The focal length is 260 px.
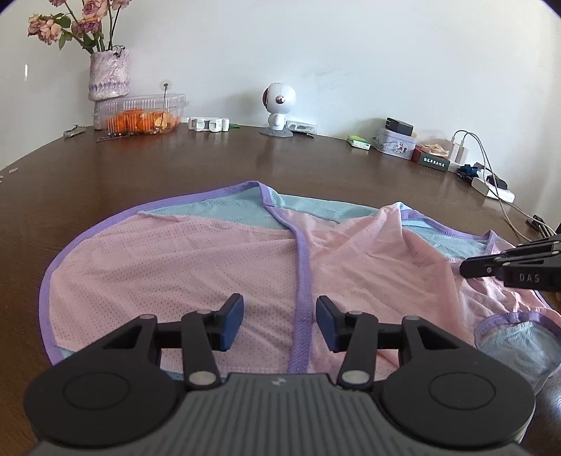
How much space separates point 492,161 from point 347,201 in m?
0.769

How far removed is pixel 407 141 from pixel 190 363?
2.368 ft

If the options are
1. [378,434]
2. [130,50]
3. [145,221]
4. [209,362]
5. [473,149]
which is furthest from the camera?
[473,149]

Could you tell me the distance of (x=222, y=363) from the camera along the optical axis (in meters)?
0.135

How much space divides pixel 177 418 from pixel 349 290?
16.9cm

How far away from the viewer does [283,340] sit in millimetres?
153

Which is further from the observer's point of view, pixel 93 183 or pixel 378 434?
pixel 93 183

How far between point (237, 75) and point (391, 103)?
0.440 metres

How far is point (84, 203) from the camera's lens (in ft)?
0.844

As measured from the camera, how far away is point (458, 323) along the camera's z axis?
0.161 m

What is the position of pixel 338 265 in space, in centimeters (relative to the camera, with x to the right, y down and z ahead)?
(5.0, 2.5, 21.9)

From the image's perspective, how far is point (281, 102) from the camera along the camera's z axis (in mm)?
561

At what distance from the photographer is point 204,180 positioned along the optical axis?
0.341 meters

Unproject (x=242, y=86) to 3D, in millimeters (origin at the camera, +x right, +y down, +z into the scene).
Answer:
(-104, -410, 635)

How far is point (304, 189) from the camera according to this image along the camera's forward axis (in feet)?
1.159

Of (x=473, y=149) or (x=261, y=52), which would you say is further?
(x=473, y=149)

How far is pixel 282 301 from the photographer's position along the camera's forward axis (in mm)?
180

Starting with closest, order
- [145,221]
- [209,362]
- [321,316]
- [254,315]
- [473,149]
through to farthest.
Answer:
[209,362]
[321,316]
[254,315]
[145,221]
[473,149]

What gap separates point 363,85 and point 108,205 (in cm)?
67.5

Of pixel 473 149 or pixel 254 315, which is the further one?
pixel 473 149

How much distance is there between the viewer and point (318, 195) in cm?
34.4

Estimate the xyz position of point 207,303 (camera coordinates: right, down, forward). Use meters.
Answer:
(-0.049, 0.046, 0.169)

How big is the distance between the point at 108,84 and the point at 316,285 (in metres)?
0.756
